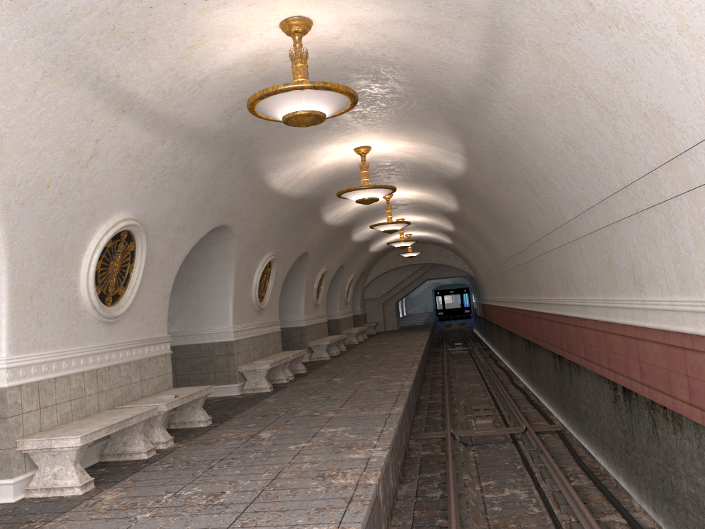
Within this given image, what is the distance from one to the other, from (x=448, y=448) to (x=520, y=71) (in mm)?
5744

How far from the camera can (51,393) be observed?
606 cm

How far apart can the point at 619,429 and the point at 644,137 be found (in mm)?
4206

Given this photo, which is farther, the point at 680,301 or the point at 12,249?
the point at 12,249

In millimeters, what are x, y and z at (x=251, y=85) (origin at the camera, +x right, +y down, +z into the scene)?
(-1101, -1949, 6879)

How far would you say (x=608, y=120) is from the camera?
16.0ft

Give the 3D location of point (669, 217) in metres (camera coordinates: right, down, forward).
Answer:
(2.35, -0.35, 4.68)

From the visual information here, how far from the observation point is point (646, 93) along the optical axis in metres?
4.06

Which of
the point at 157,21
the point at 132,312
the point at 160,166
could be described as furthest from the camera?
the point at 132,312

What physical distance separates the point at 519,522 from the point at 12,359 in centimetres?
543

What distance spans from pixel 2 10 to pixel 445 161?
303 inches

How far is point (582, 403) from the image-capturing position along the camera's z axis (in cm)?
937

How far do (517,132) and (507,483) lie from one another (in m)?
4.62

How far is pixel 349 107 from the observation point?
231 inches

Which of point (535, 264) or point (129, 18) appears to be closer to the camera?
point (129, 18)

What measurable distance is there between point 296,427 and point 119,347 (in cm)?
229

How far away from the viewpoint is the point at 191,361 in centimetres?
1149

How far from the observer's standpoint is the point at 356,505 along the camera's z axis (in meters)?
4.46

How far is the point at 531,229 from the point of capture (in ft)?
33.6

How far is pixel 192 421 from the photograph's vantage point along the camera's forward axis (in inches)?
327

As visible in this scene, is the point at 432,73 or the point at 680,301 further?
the point at 432,73

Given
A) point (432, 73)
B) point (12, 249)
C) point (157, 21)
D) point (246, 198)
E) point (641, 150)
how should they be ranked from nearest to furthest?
1. point (641, 150)
2. point (157, 21)
3. point (12, 249)
4. point (432, 73)
5. point (246, 198)

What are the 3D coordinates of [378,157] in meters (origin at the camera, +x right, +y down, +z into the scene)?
(0.47, -1.92, 11.33)
